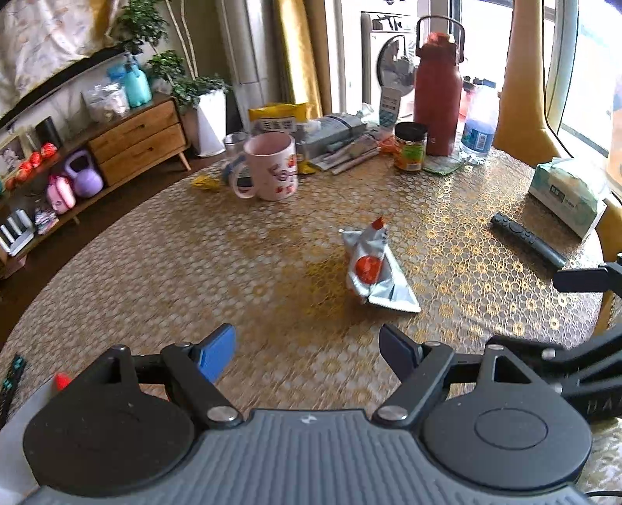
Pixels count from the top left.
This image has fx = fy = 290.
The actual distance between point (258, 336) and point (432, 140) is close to 0.51 m.
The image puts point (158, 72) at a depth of 1.24 m.
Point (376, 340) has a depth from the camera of 0.32 m.
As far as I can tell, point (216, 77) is 1.41 m from the camera.
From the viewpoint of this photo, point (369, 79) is 1.58 m away.
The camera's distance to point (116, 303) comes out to 0.38 m.
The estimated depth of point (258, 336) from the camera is 0.33 m.
